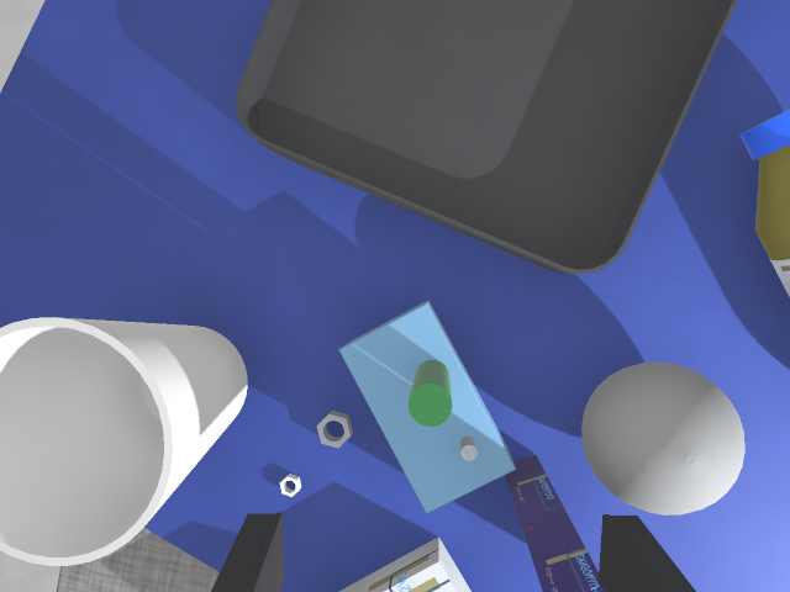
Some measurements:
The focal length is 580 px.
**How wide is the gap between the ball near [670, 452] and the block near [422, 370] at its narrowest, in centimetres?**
3.3

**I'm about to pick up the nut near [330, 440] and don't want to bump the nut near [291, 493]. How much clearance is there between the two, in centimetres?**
2.5

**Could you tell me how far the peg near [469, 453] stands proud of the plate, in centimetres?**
1.4

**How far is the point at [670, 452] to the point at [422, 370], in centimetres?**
10.3

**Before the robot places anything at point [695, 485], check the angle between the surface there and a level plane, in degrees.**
21

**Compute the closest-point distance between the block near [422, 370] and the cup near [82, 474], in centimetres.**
5.4

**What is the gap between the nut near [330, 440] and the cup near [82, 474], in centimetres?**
4.1

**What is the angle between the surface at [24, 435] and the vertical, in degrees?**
7

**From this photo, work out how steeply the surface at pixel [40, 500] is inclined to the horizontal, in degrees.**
83

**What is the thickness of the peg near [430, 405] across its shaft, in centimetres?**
1.6

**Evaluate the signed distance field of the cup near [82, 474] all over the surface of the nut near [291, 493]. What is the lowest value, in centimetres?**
4.1

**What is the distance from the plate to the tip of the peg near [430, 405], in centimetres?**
5.8

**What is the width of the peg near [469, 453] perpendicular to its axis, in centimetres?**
0.7

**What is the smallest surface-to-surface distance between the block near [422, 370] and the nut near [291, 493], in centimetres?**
5.9

